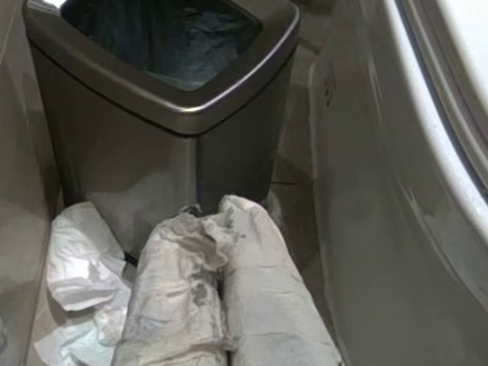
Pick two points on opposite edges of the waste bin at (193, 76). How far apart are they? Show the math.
True size: about 23.9 cm
Endpoints: (46, 111), (292, 53)
Size in pixels = sqrt((292 - 46)^2 + (111 - 53)^2) = 253 px
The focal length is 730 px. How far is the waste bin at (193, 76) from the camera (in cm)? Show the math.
Depth = focal length * true size / size in pixels = 730 * 23.9 / 253 = 69.0 cm
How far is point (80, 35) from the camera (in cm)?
64.8
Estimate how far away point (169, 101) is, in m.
0.598
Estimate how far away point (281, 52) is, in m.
0.633
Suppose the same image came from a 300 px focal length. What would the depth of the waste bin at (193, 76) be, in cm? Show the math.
Depth = focal length * true size / size in pixels = 300 * 23.9 / 253 = 28.3 cm
